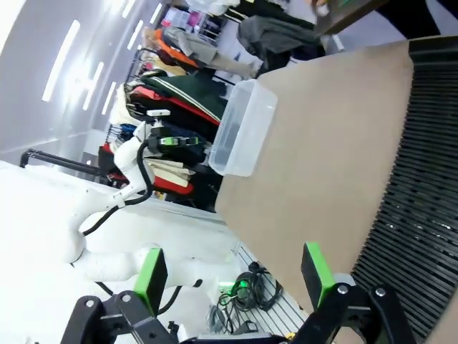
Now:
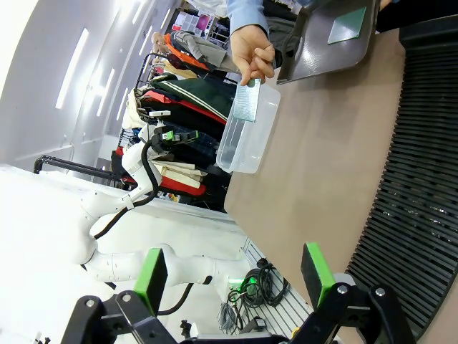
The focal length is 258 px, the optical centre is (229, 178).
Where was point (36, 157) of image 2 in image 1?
[22, 150]
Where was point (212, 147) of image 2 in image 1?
[201, 146]
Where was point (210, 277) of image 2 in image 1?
[201, 280]
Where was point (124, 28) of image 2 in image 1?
[114, 21]
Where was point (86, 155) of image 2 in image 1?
[71, 149]
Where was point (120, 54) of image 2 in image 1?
[109, 47]
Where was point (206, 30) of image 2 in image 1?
[196, 27]
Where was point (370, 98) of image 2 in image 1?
[374, 108]
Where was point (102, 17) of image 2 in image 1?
[94, 10]
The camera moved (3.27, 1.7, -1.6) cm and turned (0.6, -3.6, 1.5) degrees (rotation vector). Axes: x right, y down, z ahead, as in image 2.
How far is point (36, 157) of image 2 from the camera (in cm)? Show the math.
Match in image 1: (22, 150)
Lens distortion: too large to triangulate
Depth ≈ 241.6 cm
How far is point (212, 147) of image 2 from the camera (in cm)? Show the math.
Match in image 1: (201, 146)
Lens distortion: small
Without the rotation = (201, 146) rotated by (-0.6, 3.6, -1.5) degrees = (217, 149)
Disparity in x = 217 - 212 = 5 px, too small to triangulate
Depth ≈ 201.4 cm
